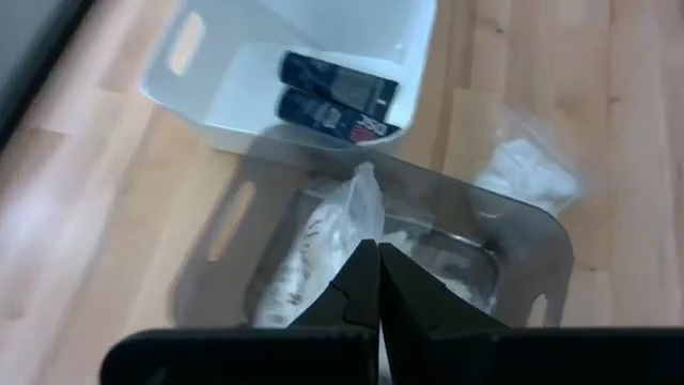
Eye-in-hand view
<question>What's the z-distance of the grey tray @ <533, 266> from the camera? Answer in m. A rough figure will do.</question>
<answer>approx. 0.26m</answer>
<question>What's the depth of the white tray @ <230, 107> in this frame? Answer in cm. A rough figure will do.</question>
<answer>approx. 32cm</answer>
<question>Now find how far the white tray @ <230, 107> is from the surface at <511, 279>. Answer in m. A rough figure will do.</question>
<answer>approx. 0.28m</answer>
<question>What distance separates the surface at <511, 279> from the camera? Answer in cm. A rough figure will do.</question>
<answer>approx. 26cm</answer>
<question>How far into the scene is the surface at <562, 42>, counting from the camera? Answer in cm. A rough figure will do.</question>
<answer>approx. 33cm</answer>
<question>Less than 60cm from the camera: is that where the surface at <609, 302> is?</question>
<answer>yep</answer>
